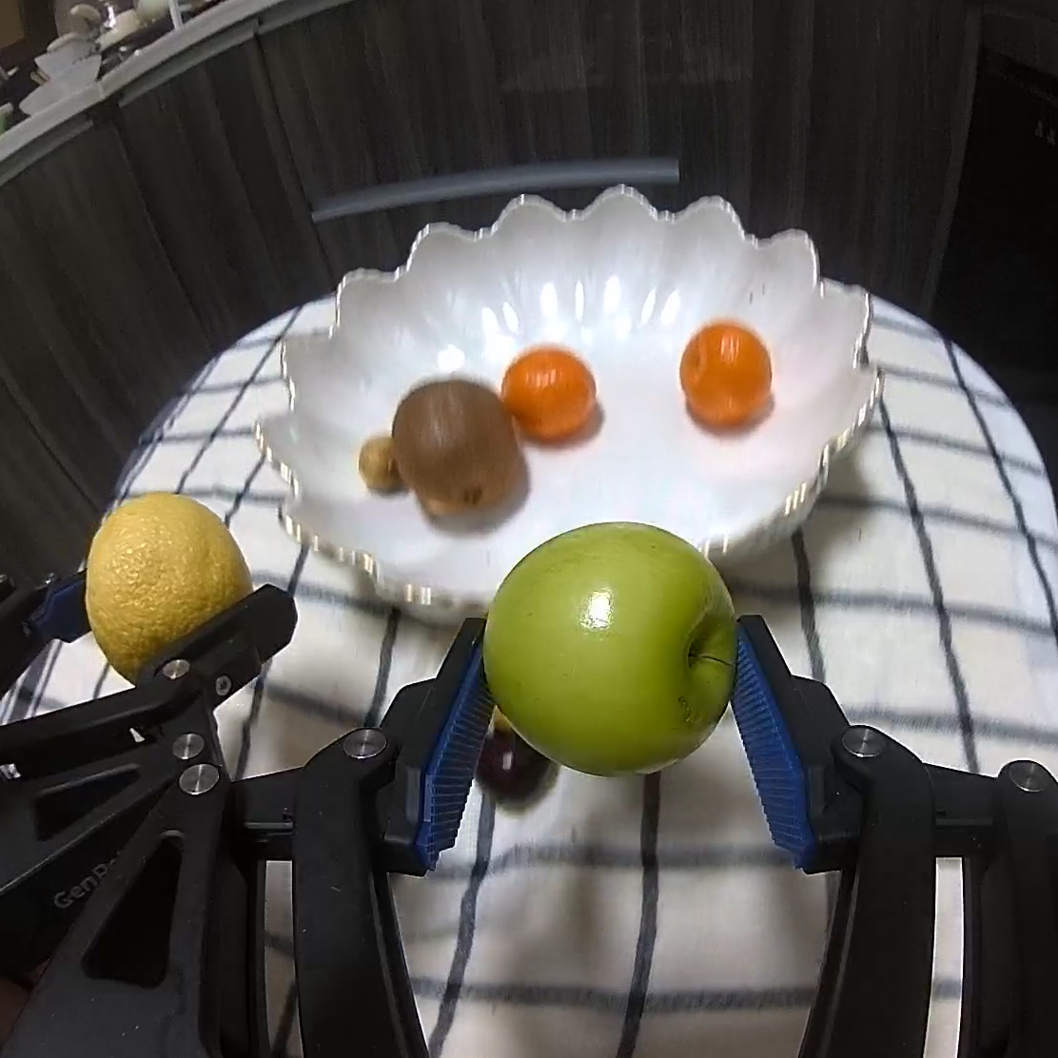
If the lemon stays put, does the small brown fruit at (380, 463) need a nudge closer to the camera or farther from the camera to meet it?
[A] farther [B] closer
B
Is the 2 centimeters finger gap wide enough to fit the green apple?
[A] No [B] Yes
A
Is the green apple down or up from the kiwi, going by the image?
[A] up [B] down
B
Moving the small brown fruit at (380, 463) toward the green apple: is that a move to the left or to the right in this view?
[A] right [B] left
A
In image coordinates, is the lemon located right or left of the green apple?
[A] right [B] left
B
